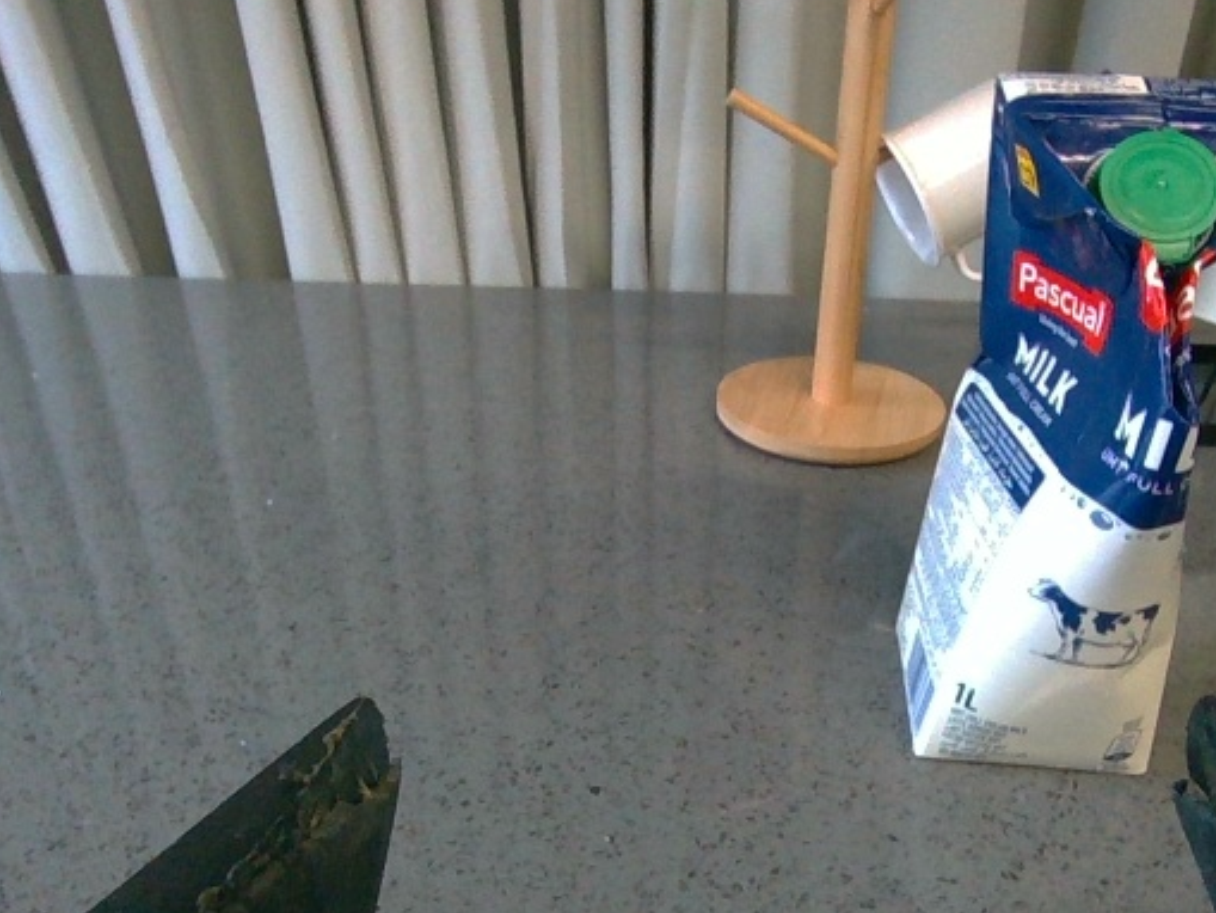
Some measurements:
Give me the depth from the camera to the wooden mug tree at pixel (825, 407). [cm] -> 52 cm
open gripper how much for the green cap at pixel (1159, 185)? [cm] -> 3 cm
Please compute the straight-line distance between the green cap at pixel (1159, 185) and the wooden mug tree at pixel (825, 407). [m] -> 0.30 m
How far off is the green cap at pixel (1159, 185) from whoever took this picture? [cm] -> 23 cm
